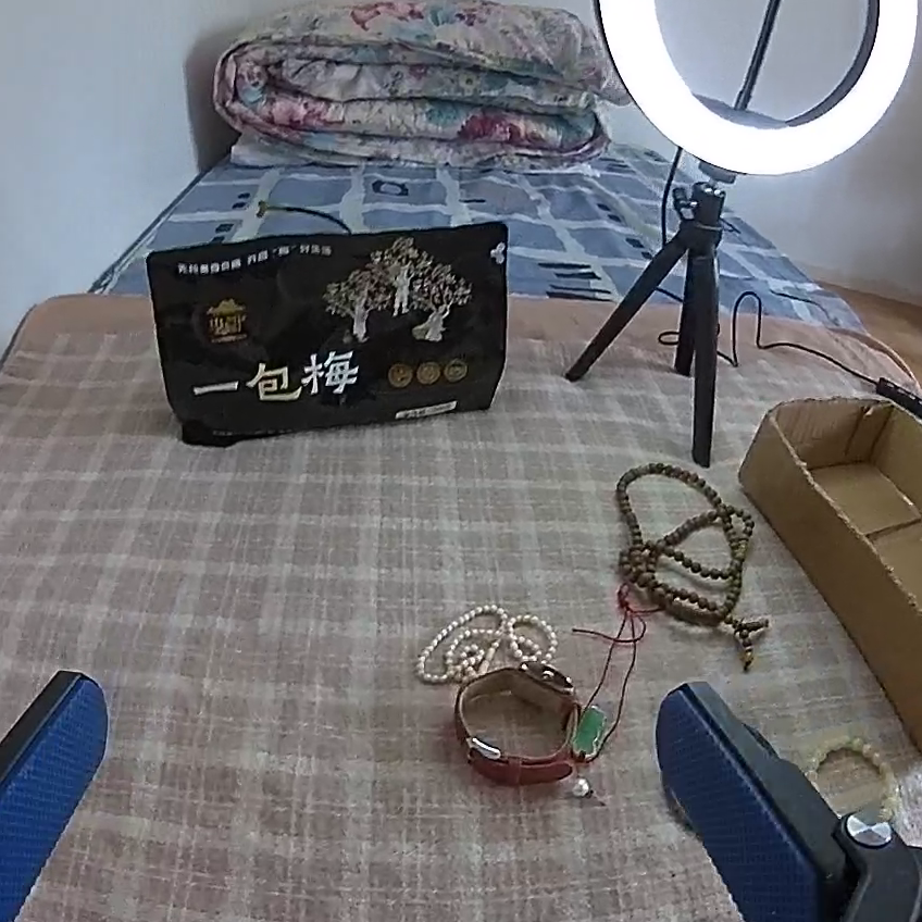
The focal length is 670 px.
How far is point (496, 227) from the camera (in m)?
0.409
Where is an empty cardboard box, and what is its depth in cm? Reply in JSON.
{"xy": [916, 644], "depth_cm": 26.4}
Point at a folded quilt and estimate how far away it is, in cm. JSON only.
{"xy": [415, 81], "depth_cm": 101.0}
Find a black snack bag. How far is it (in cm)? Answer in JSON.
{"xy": [332, 344], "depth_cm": 43.9}
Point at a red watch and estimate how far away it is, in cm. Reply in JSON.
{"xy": [512, 732], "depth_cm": 29.9}
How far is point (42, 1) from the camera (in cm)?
48.7
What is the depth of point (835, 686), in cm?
30.3
